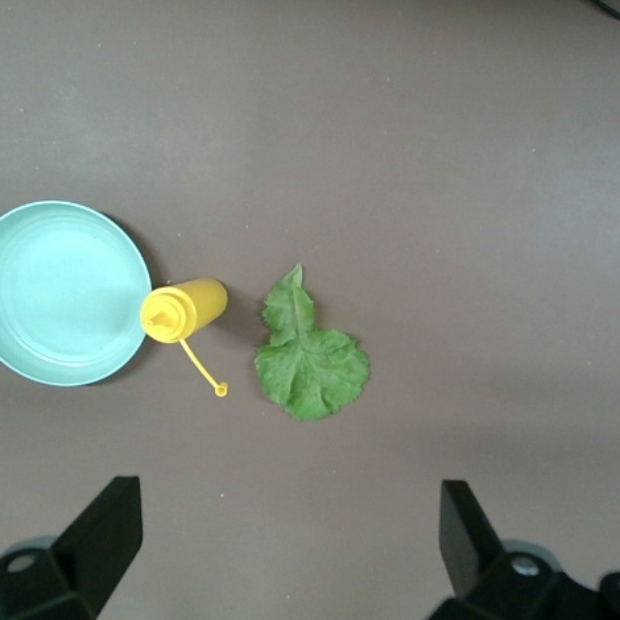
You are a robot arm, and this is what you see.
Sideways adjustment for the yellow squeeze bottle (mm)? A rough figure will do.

From here, 112 millimetres to the left.

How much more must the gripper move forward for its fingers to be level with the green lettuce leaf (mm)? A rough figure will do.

Roughly 393 millimetres.

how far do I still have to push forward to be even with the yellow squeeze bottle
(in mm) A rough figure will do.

255 millimetres or so.

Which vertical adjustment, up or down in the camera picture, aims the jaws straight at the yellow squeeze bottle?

Camera frame says up.

